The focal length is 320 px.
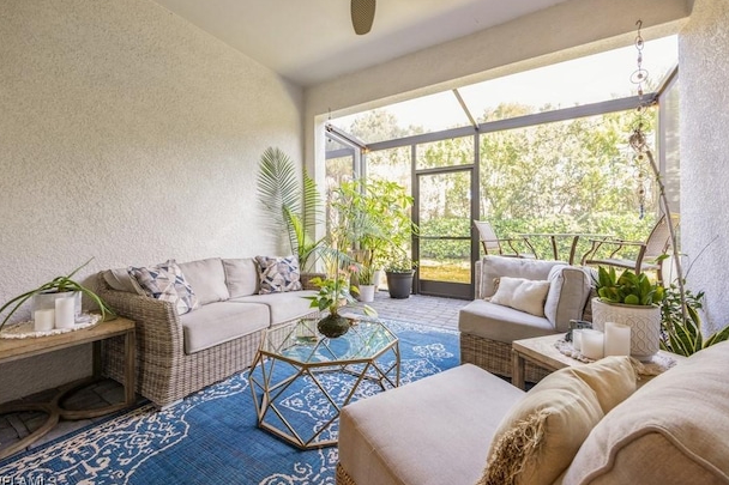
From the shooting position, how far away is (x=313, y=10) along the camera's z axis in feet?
9.84

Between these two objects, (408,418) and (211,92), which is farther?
(211,92)

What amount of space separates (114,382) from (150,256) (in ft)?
3.38

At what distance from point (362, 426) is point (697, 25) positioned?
333 centimetres

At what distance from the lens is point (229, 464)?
1524 mm

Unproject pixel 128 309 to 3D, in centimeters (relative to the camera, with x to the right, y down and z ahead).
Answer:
(-162, 46, 219)

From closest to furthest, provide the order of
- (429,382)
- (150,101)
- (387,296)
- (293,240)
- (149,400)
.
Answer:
(429,382) < (149,400) < (150,101) < (293,240) < (387,296)

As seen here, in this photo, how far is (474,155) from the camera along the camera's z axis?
5.05 m

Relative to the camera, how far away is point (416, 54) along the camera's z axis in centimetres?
373

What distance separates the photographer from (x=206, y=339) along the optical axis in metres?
2.21

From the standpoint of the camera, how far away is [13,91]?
209 cm

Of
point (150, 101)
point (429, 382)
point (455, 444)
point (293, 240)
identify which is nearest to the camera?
point (455, 444)

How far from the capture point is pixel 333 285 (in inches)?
80.4

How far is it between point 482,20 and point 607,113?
229 centimetres

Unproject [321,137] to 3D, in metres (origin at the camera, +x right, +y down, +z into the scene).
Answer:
(-0.63, -1.55, 4.74)

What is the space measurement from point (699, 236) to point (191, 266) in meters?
3.91

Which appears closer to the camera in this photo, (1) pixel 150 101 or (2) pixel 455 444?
(2) pixel 455 444

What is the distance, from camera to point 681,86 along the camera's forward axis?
99.7 inches

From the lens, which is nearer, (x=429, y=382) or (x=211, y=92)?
(x=429, y=382)

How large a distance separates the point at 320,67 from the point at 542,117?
3.09 meters

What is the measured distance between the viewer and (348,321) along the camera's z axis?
210 cm

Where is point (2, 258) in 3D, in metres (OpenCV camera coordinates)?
(-2.34, 0.10, 2.05)

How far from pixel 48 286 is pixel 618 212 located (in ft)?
19.1
